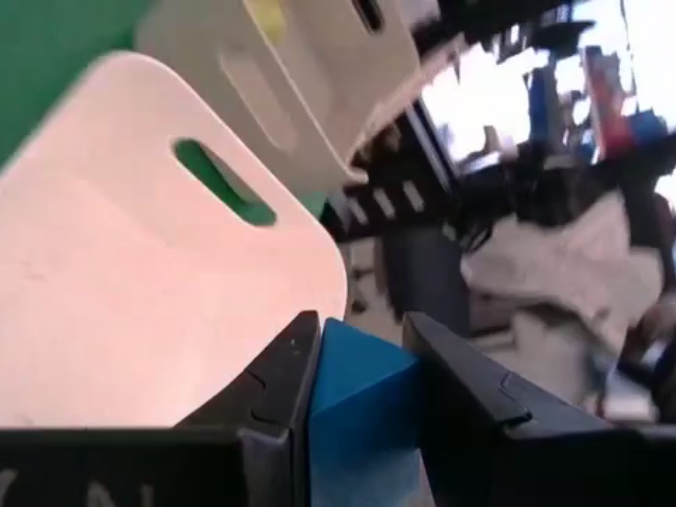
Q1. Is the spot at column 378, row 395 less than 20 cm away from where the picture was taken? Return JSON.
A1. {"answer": true}

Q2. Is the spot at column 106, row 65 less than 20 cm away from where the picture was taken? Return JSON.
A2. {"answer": true}

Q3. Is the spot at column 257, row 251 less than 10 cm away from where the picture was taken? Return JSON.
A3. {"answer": false}

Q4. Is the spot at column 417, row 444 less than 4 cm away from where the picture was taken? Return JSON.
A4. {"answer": false}

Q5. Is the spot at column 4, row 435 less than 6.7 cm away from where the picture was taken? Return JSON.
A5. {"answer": true}

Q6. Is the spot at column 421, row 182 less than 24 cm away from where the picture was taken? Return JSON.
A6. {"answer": false}

